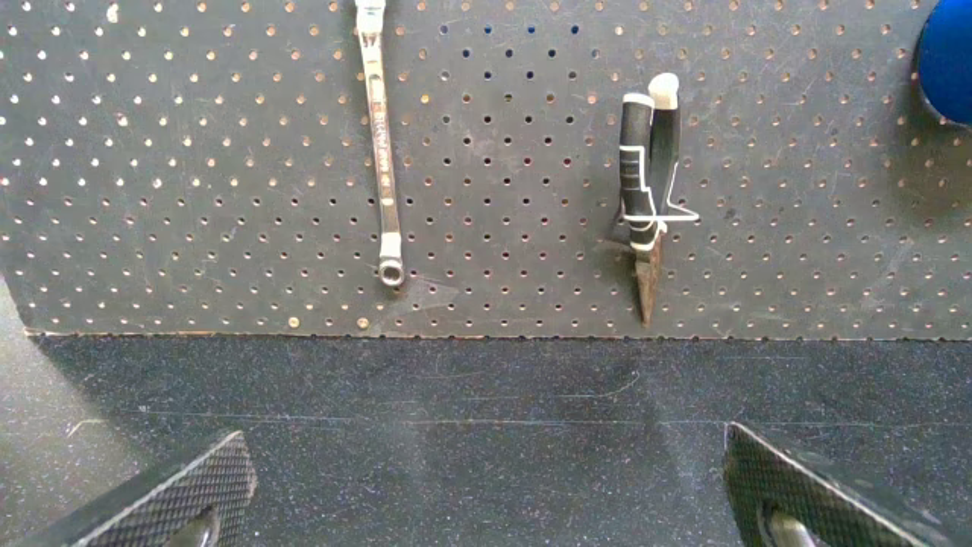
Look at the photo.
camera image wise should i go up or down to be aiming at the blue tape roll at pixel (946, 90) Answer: Up, in the camera frame.
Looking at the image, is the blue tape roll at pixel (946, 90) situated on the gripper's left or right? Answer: The blue tape roll at pixel (946, 90)? right.
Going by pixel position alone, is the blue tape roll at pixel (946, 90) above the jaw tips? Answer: Yes.
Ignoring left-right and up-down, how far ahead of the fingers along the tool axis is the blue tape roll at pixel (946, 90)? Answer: Still 0.250 m.
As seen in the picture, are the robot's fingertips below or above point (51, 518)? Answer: The robot's fingertips appear above point (51, 518) in the picture.
